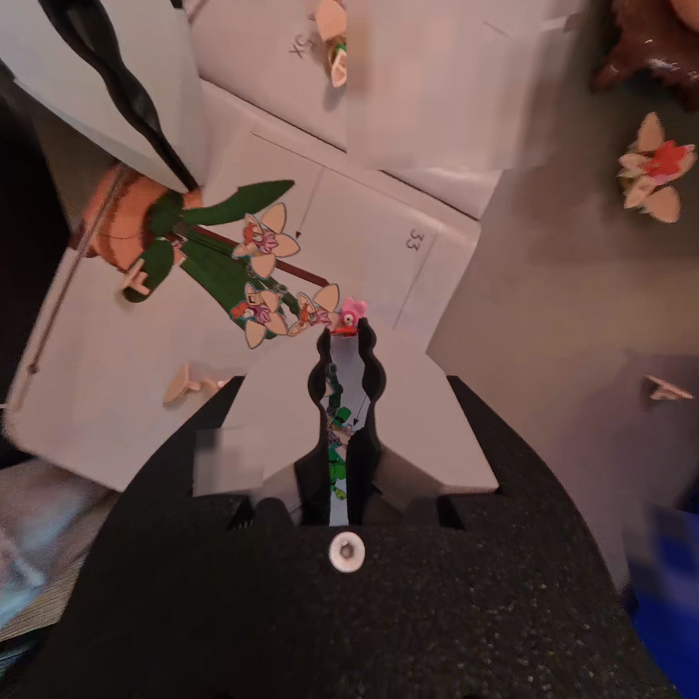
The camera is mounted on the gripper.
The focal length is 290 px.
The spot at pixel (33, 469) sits 17.1 cm from the camera.
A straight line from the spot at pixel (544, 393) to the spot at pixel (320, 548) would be 15.6 cm long.
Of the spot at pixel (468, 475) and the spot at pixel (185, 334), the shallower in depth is the spot at pixel (468, 475).
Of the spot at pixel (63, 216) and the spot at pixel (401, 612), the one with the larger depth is the spot at pixel (63, 216).
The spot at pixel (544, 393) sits 15.9 cm from the camera.
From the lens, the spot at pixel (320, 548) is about 5.0 cm away.
